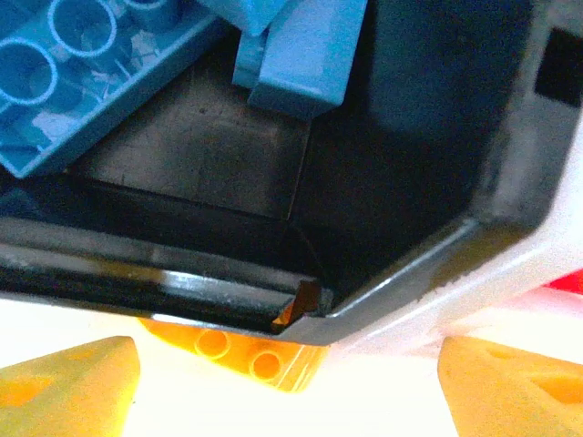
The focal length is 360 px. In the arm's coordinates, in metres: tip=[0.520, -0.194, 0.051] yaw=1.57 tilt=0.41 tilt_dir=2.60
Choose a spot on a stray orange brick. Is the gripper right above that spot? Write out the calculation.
Stray orange brick: at (247, 353)
Going straight down, the gripper lands at: (270, 316)
Gap right in the picture ~ -0.009 m
Gap up in the picture ~ -0.007 m
Picture right, in the arm's axes = (cos(yaw), sin(yaw)) = (cos(1.57), sin(1.57)) = (0.001, 1.000)
Picture up, in the arm's axes = (-sin(yaw), cos(yaw)) = (-1.000, 0.001)
Move = gap right * picture right + gap up * picture up = -0.009 * (0.001, 1.000) + (-0.007) * (-1.000, 0.001) = (0.007, -0.009) m
New position = tip + move = (0.520, -0.194) + (0.007, -0.009) = (0.527, -0.203) m
Length of the move = sqrt(0.007**2 + (-0.009)**2) = 0.011 m
Lined up (within 0.02 m)? 0.011 < 0.02, so yes
